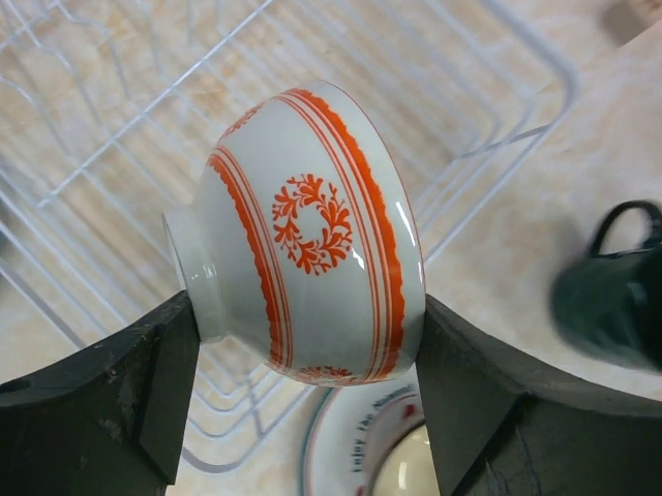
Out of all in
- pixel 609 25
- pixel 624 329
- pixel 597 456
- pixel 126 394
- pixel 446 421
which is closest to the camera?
pixel 597 456

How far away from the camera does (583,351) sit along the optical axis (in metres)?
0.36

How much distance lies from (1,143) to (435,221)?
13.74 inches

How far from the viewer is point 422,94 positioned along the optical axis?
14.98 inches

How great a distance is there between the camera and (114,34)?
0.35 m

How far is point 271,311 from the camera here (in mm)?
124

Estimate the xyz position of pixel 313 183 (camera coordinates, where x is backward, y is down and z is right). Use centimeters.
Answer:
(-11.9, -1.7, -0.5)

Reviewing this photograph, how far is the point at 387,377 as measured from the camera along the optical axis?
0.14 metres

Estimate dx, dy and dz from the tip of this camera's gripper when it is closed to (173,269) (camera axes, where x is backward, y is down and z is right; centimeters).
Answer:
(-18.8, -0.3, -11.3)

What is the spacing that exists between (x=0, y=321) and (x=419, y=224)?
1.081 feet

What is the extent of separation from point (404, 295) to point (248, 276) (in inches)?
1.69

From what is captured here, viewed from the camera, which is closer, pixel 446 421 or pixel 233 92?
pixel 446 421

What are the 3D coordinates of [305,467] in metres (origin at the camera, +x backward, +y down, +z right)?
(-0.317, 0.157, -0.019)

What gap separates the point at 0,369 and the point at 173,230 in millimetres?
283

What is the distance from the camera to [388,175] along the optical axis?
0.12 metres

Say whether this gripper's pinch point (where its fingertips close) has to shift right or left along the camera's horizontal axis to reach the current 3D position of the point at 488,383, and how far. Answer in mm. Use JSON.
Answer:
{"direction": "right", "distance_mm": 39}

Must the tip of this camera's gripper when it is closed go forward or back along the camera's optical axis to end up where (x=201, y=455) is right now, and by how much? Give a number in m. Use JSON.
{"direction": "forward", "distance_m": 0.176}

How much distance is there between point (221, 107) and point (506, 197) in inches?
9.67

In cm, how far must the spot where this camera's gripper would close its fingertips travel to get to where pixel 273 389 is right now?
21.1

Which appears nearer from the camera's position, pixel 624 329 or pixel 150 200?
pixel 624 329

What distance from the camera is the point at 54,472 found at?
6.1 centimetres

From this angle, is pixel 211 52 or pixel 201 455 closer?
pixel 201 455

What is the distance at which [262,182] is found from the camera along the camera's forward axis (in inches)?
4.88

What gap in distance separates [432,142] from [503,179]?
0.219ft

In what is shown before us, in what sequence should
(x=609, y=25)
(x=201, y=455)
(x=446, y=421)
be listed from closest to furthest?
(x=446, y=421) < (x=201, y=455) < (x=609, y=25)

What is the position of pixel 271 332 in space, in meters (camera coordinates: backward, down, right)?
(-0.127, 0.024, -0.017)

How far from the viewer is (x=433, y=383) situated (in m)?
0.12
